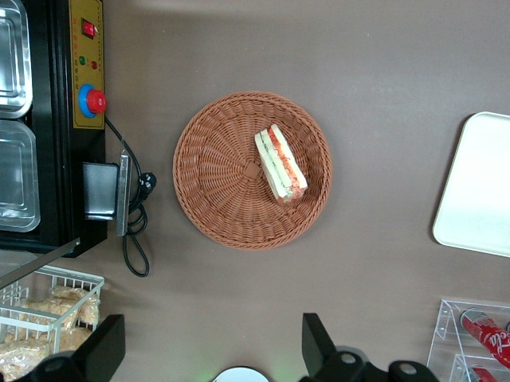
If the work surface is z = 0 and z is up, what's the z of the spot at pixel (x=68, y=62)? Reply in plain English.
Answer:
It's 11.9 cm up.
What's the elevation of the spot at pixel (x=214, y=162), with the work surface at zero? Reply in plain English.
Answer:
Its height is 1.5 cm.
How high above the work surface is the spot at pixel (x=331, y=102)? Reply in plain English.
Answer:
Its height is 0.0 cm.
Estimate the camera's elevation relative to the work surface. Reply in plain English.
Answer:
It's 61.3 cm up.
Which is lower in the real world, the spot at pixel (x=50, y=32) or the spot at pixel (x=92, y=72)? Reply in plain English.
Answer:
The spot at pixel (x=92, y=72) is lower.
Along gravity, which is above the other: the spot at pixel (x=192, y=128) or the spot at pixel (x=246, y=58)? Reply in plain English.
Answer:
The spot at pixel (x=192, y=128) is higher.
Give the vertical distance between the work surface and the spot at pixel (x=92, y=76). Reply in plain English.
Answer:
It's 5.3 cm up.
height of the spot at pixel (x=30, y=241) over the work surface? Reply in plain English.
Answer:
Its height is 13.4 cm.
